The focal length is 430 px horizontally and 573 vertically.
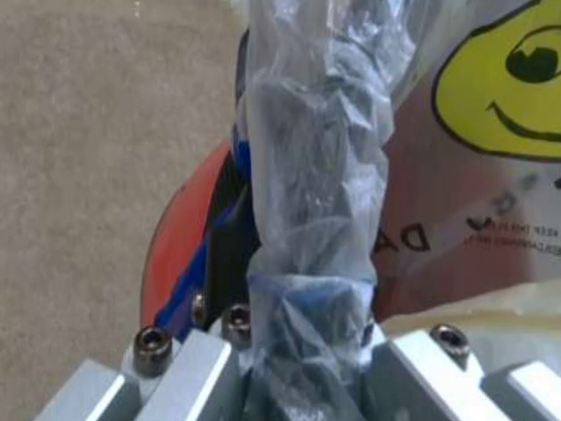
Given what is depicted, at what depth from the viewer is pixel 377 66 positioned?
0.365 ft

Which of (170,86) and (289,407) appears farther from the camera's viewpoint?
(170,86)

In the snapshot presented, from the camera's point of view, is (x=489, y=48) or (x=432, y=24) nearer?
(x=432, y=24)

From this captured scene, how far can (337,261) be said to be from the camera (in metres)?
0.10

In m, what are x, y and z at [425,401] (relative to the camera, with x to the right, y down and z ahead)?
(0.025, 0.025, 0.080)

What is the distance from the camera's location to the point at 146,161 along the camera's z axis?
1.711 ft

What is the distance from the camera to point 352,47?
10.9 cm

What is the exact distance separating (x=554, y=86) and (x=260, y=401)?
16.6 centimetres

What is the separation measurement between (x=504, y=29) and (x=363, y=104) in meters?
0.11

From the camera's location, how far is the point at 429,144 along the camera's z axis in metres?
0.21

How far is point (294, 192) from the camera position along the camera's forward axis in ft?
0.34

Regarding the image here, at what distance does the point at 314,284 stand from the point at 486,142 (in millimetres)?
144

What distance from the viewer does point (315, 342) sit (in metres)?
0.09

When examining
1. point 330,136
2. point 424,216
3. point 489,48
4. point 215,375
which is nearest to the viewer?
point 215,375

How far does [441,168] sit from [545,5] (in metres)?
0.06

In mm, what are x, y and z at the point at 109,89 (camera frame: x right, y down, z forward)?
(-219, -116, 532)

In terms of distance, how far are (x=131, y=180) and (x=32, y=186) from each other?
0.11 m

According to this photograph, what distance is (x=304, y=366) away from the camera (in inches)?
3.67

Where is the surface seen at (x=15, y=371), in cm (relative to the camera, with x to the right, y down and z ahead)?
(-24.7, 11.3, 37.5)

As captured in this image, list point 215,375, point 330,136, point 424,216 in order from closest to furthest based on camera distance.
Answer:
point 215,375
point 330,136
point 424,216

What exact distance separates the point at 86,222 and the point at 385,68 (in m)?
0.42

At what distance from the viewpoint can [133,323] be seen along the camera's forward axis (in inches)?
17.51

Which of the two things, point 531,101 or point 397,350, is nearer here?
point 397,350
